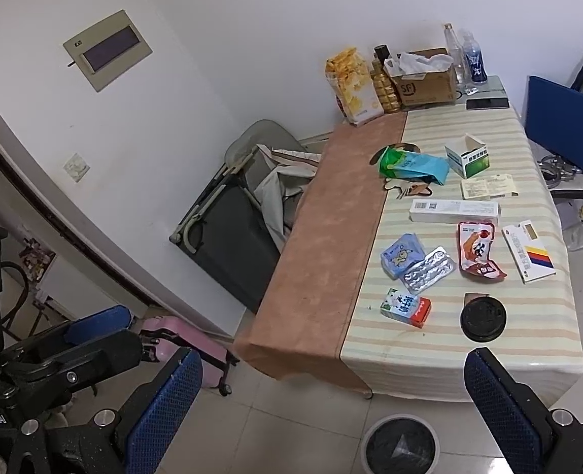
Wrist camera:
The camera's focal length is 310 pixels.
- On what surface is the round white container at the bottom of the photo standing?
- On the tiled floor
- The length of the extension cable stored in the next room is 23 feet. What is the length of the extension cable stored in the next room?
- The extension cable is 23 feet long.
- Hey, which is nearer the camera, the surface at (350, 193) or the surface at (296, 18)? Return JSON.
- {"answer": "surface at (350, 193)"}
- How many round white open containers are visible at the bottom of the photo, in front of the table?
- One
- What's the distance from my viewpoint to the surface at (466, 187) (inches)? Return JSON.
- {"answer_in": 26.6}
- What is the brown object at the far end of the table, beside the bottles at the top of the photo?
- A cardboard box
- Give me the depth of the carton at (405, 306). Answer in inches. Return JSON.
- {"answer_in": 21.4}
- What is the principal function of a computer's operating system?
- An operating system manages the computer's hardware and provides services to its programs.
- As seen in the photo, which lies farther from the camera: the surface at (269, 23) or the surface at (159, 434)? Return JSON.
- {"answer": "surface at (269, 23)"}
